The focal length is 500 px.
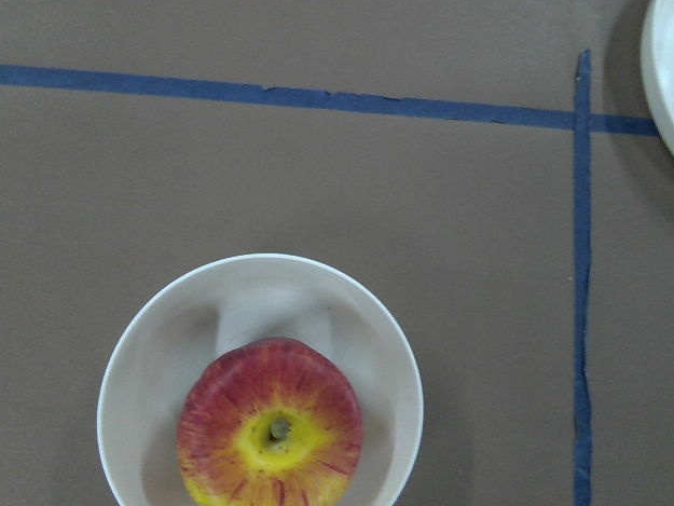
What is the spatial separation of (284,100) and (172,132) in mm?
56

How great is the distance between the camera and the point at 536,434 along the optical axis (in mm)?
241

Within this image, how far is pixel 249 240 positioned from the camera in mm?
238

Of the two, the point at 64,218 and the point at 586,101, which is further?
the point at 586,101

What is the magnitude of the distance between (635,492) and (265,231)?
221 mm

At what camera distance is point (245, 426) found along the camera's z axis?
0.19m

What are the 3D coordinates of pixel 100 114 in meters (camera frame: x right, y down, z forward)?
(-0.112, -0.065, 0.238)

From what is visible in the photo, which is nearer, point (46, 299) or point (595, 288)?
point (46, 299)

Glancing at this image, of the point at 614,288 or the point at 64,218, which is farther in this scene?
the point at 614,288

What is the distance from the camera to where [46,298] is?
0.740 feet

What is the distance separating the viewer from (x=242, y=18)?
0.25 m

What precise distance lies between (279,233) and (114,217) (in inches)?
3.01

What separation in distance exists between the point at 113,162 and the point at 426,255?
156 millimetres

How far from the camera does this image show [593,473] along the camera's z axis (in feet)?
0.79

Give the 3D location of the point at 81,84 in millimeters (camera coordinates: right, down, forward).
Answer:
(-122, -80, 238)

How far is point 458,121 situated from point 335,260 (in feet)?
0.32

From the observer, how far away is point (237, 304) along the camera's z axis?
21.7 centimetres

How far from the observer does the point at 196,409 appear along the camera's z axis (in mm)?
188

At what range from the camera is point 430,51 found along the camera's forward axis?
0.852ft

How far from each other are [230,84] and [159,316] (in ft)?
0.39

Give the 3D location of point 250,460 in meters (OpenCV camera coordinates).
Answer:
(-0.032, 0.077, 0.186)
